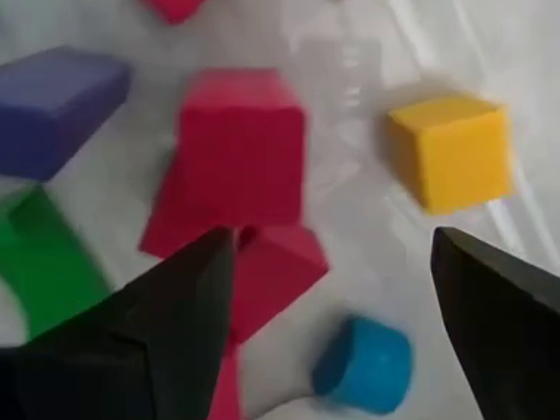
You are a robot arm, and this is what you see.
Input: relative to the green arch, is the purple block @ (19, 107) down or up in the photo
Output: up
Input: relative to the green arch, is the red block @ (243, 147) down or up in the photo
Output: up
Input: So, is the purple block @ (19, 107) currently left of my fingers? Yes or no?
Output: yes
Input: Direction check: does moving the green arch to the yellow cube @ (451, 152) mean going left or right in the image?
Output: right
